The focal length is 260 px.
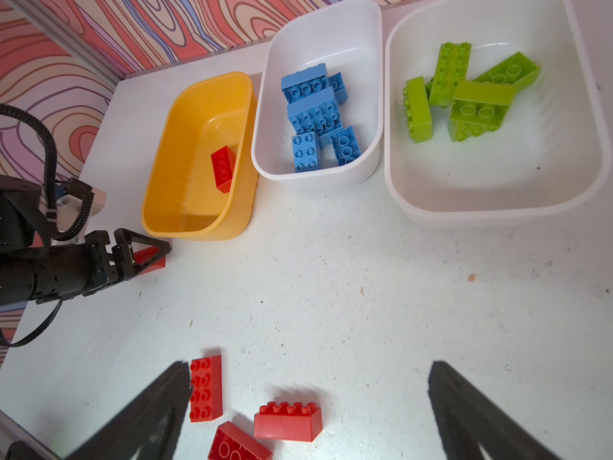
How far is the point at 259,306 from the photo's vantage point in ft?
1.099

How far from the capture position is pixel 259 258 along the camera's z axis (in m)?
0.356

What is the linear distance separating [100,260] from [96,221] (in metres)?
0.271

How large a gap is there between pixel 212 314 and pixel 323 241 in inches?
7.16

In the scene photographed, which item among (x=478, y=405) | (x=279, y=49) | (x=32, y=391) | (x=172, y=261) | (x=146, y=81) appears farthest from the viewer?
(x=146, y=81)

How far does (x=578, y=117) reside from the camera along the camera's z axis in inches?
8.60

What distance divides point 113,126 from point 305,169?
0.567 metres

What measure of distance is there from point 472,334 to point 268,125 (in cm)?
33.0

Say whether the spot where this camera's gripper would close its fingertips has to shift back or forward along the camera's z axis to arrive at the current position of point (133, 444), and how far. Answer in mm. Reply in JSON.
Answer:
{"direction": "back", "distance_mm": 31}

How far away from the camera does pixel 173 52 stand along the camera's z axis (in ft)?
1.987

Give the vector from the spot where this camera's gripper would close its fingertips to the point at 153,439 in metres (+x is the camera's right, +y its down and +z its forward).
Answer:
(-0.043, 0.006, -0.020)

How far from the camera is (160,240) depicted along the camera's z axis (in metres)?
0.411

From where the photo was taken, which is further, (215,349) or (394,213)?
(215,349)

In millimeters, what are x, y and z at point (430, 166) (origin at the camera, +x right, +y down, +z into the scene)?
(145, -69, 301)

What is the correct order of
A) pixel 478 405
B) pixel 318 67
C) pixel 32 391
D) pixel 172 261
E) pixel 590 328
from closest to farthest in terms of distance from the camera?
pixel 478 405
pixel 590 328
pixel 318 67
pixel 172 261
pixel 32 391

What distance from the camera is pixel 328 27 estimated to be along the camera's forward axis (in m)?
0.374

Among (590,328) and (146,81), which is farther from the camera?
(146,81)

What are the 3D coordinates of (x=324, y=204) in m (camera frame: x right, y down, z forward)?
(0.023, -0.032, 0.343)

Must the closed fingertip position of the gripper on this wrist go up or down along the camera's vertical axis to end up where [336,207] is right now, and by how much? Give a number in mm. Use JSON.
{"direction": "up", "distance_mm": 77}

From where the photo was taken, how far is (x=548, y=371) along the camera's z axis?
21.8cm

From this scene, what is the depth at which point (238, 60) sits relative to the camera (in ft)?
1.670

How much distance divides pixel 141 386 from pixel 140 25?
66.9cm

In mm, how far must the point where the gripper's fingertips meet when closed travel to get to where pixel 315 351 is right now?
214

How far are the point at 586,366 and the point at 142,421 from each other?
0.311 meters

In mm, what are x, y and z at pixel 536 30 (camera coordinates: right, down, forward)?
(243, -197, 271)

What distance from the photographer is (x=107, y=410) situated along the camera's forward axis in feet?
1.243

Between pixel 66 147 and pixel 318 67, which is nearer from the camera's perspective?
pixel 318 67
